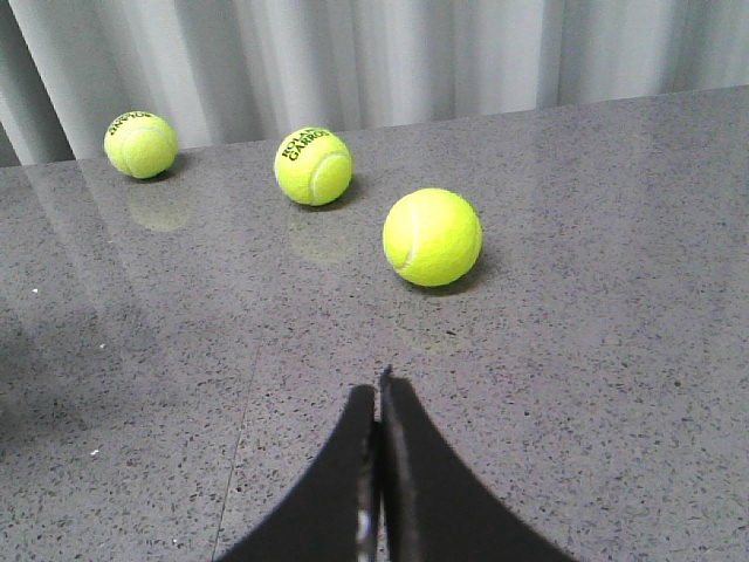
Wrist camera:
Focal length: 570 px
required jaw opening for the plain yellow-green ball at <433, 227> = 65 mm.
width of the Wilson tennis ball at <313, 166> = 66 mm.
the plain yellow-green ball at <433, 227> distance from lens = 367 mm.
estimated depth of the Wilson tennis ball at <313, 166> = 476 mm.
